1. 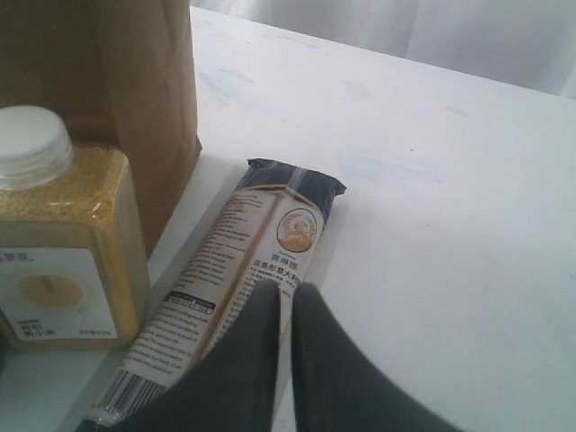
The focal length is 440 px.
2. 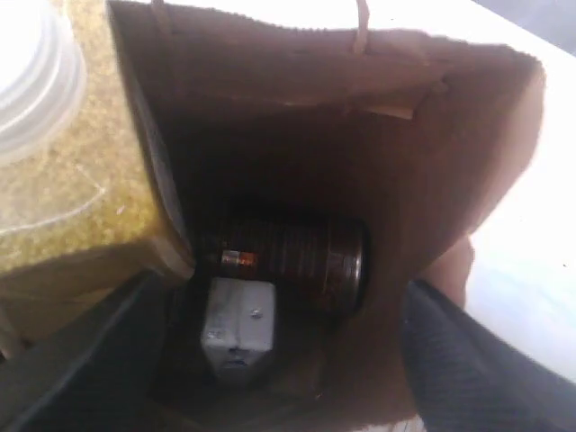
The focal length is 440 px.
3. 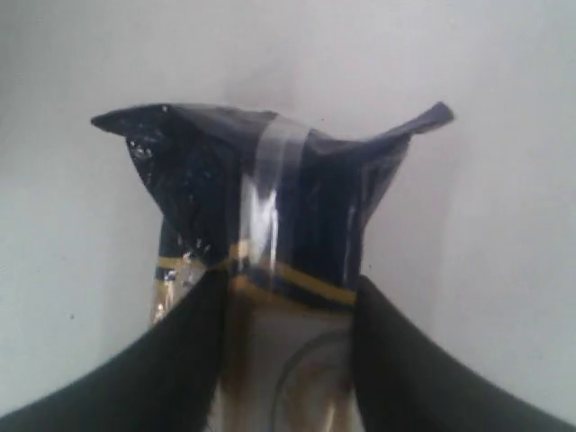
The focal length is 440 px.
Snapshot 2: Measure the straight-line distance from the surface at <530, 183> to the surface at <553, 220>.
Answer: It comes to 3.8 cm.
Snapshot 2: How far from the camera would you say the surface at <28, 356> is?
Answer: Approximately 7.6 cm.
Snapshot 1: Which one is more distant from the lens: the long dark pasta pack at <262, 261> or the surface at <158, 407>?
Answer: The long dark pasta pack at <262, 261> sits farther back.
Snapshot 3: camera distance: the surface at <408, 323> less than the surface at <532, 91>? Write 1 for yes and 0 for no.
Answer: 1
